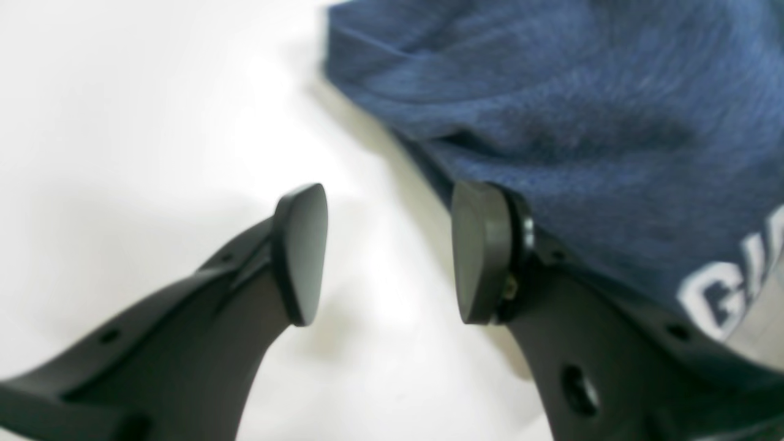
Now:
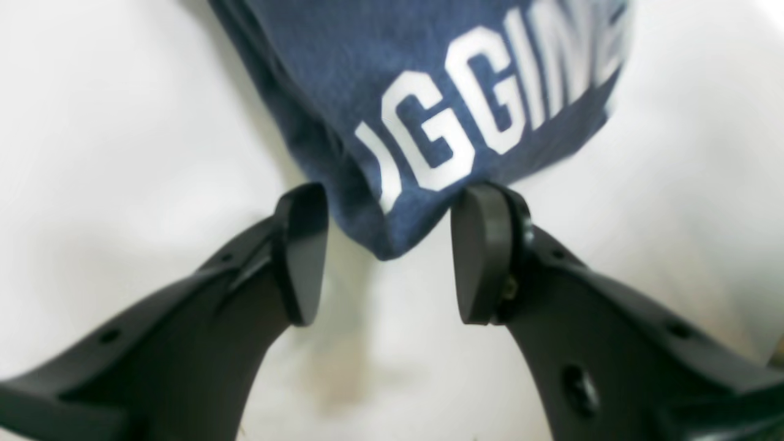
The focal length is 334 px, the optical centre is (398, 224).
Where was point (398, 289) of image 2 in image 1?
hidden
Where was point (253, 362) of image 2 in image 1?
on the gripper
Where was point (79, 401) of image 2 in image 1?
on the gripper
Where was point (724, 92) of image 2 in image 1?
out of view
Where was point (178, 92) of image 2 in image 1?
hidden
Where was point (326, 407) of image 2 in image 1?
out of view
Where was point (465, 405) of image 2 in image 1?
out of view
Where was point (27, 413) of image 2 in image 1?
on the gripper
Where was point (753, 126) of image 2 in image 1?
out of view
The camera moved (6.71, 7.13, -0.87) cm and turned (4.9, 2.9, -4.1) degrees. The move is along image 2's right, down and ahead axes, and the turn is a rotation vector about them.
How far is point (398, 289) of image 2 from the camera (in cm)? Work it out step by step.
Same point in image 1: hidden, so can't triangulate
Depth by eye ≈ 18.8 cm
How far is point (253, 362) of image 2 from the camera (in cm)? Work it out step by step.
Same point in image 1: it moves with the camera, so can't triangulate
Depth by eye ≈ 8.4 cm
